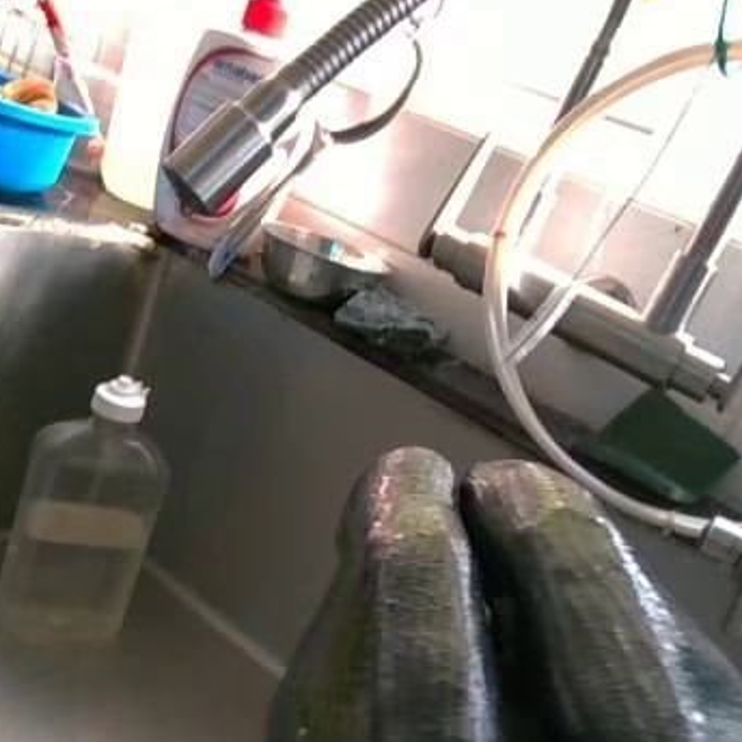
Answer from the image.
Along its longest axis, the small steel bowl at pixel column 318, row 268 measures 7.4 centimeters.
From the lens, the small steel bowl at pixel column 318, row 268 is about 52.7 centimeters away.
